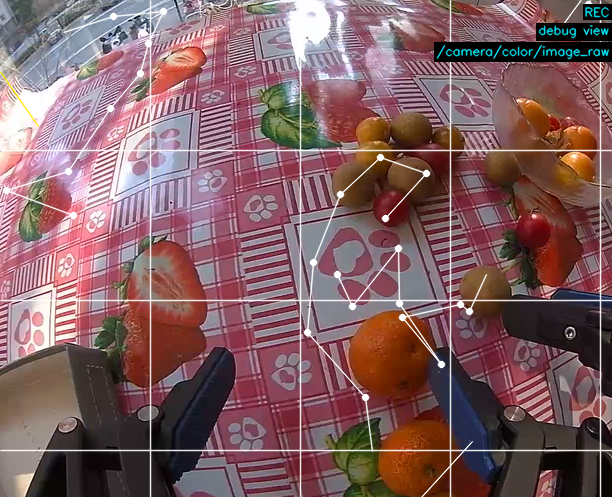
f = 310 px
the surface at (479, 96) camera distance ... 21.4 cm
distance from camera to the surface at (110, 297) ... 16.3 cm
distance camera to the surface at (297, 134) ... 20.0 cm
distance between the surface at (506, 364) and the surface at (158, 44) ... 46.6 cm
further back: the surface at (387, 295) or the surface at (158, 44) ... the surface at (158, 44)
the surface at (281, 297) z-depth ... 15.6 cm
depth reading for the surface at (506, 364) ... 13.1 cm
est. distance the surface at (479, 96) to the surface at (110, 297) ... 32.3 cm
